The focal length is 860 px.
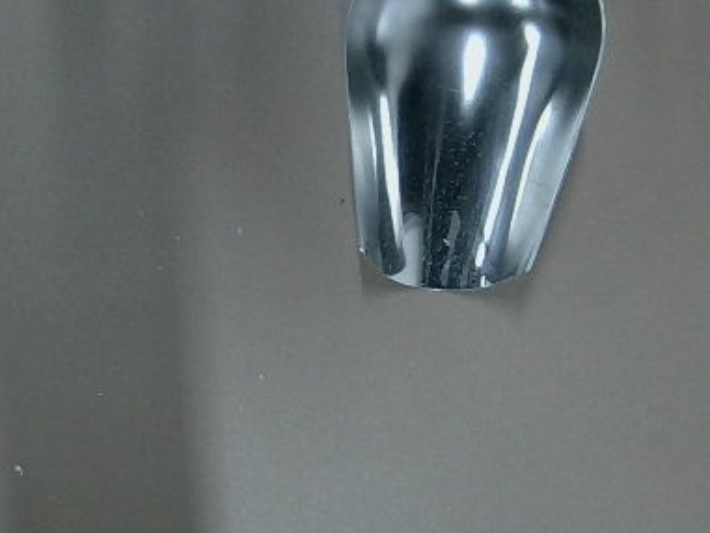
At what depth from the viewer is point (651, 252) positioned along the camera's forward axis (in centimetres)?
37.0

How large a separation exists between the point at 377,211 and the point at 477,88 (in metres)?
0.06

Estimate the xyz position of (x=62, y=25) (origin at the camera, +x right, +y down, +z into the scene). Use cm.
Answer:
(-12.6, -10.4, 36.2)

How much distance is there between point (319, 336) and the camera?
0.37 meters

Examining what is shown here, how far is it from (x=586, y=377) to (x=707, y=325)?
0.176ft

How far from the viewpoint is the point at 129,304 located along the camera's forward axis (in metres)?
0.36

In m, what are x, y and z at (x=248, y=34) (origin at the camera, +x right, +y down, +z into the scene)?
(-0.045, -0.099, 0.365)

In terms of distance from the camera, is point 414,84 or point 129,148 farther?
point 129,148

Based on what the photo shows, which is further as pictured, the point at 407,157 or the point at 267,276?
the point at 267,276

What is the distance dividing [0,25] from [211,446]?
203mm

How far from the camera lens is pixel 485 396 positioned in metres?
0.37

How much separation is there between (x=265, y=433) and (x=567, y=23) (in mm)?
202

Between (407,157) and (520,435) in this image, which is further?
(520,435)

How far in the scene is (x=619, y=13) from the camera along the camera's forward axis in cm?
36.9

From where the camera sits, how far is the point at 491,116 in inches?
13.28

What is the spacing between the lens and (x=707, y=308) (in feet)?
1.22

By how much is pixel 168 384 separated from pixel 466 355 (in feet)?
0.42

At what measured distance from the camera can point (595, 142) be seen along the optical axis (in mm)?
369

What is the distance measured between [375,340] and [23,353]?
0.15m

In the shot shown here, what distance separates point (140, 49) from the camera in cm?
36.4

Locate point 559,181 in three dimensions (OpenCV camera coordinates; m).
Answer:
(0.078, -0.033, 0.341)
